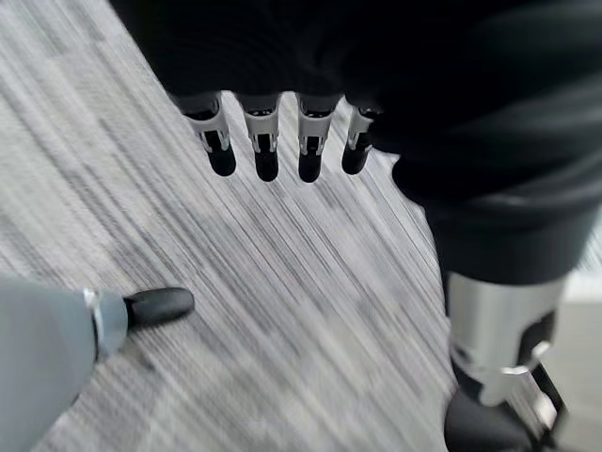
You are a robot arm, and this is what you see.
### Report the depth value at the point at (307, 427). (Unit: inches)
25.3 in from the camera.

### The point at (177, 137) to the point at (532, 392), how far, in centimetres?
Roughly 132.1 cm.

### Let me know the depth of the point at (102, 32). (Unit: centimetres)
Estimated at 57.9 cm.

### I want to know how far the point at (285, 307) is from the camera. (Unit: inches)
25.7 in.

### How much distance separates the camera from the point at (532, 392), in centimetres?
100.5 cm, roughly.

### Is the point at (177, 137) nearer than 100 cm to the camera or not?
yes

